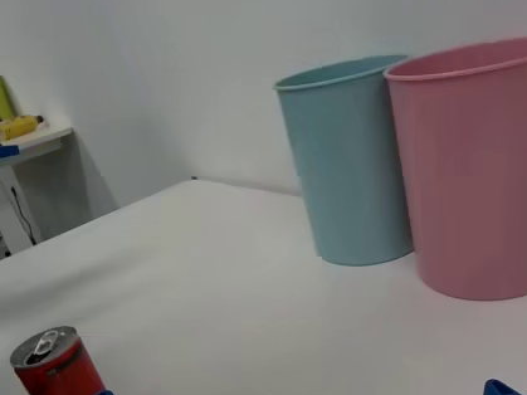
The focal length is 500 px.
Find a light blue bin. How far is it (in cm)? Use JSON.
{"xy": [346, 161], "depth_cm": 54.7}
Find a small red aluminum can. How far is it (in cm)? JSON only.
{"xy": [58, 378], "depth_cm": 37.6}
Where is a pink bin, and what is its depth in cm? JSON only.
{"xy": [486, 166], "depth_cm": 42.8}
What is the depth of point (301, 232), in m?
0.74
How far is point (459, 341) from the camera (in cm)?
44.2
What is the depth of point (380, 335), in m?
0.48
